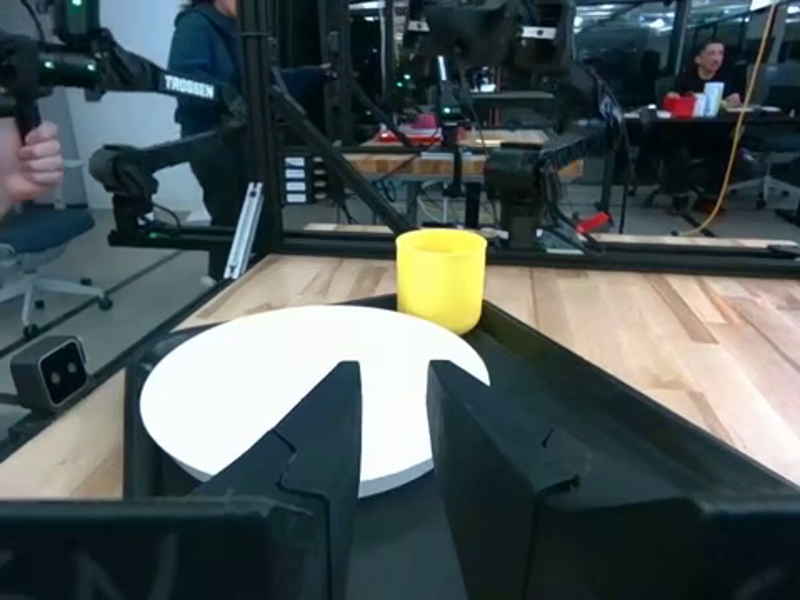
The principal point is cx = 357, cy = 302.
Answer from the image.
Prompt: from the fingertips to the yellow mug, what's the x, y, z offset in metres? axes are x right, y down, z forward.
Response: 0.059, -0.025, 0.406

